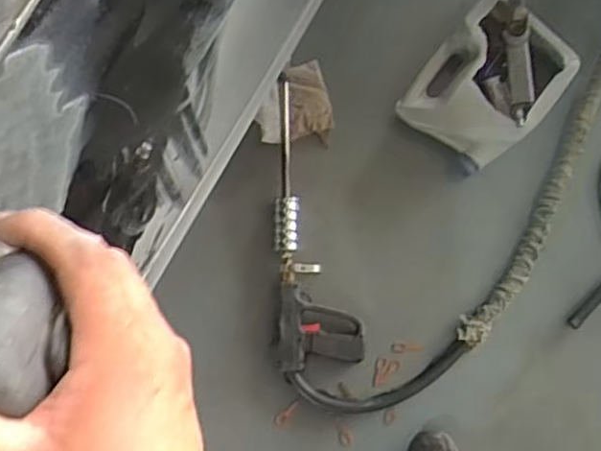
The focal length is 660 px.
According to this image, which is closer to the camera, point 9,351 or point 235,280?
point 9,351

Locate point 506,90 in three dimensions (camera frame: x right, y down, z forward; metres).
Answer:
(0.409, -0.267, 1.306)

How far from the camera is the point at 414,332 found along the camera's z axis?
130.2 centimetres

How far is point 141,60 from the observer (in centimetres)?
43.5

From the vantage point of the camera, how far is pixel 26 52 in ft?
1.044

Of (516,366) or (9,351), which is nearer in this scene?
(9,351)

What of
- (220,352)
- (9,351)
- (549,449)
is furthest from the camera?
(549,449)

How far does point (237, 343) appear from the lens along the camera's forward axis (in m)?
1.267

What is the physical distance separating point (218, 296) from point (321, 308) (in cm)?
19.9

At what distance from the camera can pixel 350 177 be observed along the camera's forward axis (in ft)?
4.376

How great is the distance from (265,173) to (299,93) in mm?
179

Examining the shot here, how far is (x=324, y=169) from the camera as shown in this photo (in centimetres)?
134.3

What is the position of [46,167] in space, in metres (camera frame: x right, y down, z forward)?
(-0.149, -0.034, 0.393)

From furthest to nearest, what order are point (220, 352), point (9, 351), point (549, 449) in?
point (549, 449) > point (220, 352) > point (9, 351)

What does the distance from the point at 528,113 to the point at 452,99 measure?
0.147m

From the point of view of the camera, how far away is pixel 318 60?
1.342 metres

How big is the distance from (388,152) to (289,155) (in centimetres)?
19.8

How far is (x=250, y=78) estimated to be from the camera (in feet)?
2.386

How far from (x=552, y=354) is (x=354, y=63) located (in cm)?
69.8

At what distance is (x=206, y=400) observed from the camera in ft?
4.090

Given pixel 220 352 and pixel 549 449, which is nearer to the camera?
pixel 220 352

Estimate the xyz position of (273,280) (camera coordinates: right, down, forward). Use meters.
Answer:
(-0.052, 0.107, 1.292)

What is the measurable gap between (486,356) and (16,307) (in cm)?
121.7
